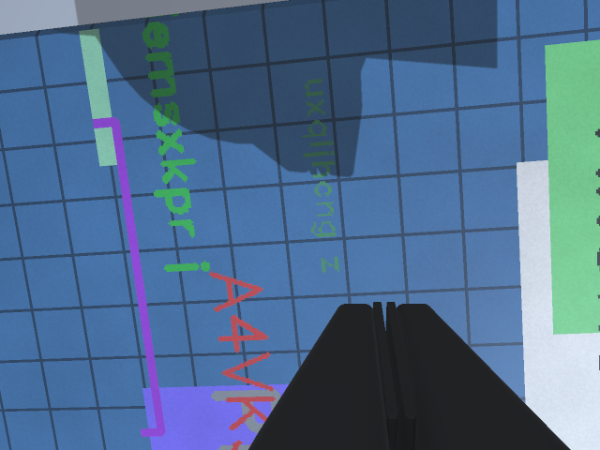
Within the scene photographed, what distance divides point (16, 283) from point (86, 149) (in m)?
0.05

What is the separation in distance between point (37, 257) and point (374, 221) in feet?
0.35

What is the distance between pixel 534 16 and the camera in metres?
0.16

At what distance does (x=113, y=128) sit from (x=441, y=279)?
0.350 feet

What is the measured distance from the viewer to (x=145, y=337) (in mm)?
196

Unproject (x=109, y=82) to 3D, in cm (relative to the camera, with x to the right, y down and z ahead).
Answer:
(-5.6, -4.2, 18.3)

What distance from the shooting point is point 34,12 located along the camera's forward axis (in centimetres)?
114.6

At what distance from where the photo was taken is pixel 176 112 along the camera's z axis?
0.18 meters

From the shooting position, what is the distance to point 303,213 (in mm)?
179

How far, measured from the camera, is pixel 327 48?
0.555 ft

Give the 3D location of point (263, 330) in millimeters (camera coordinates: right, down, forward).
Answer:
(-11, 32, 188)

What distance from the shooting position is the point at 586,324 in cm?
16.9

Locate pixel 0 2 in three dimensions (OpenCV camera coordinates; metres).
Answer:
(-0.549, -0.409, 1.155)

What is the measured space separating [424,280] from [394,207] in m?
0.02

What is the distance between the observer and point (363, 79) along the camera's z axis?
16.9 centimetres

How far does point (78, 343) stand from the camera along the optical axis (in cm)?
20.1
